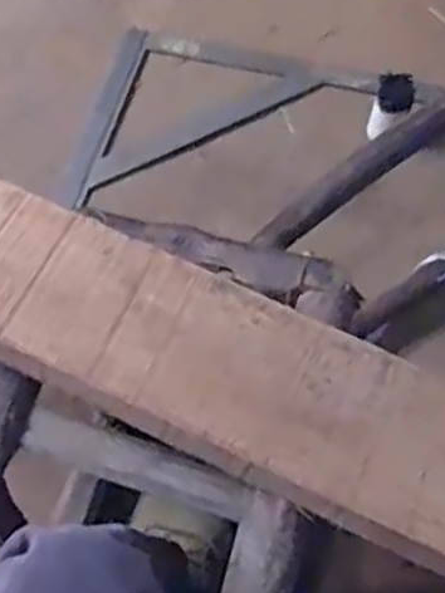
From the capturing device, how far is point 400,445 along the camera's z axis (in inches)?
22.52

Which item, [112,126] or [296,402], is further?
[112,126]

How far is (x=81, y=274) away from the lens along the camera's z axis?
0.587 meters

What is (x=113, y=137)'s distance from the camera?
1206 mm

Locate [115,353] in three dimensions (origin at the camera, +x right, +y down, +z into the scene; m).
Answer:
(-0.074, 0.039, 0.559)

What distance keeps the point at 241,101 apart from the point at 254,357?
0.776 m

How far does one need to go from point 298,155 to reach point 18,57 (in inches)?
19.22

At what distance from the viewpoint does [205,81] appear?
1285 mm

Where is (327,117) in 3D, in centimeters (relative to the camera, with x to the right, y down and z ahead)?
(16.7, -28.5, 127.7)

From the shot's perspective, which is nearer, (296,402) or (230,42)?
(296,402)

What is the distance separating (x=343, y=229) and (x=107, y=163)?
0.356 m

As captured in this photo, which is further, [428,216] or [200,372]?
[428,216]

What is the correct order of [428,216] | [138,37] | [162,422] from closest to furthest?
[162,422], [428,216], [138,37]

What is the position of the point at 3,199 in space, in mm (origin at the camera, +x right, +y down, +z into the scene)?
(-168, -74, 607)

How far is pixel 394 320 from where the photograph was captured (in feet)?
3.442

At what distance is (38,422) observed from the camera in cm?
61.7

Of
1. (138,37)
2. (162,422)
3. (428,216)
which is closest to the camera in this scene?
(162,422)

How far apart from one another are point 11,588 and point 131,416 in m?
0.166

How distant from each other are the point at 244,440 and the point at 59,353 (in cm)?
13.8

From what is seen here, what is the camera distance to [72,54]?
1.299 meters

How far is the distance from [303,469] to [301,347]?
87mm

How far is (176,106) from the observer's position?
125.3cm

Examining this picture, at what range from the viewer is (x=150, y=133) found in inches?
48.24
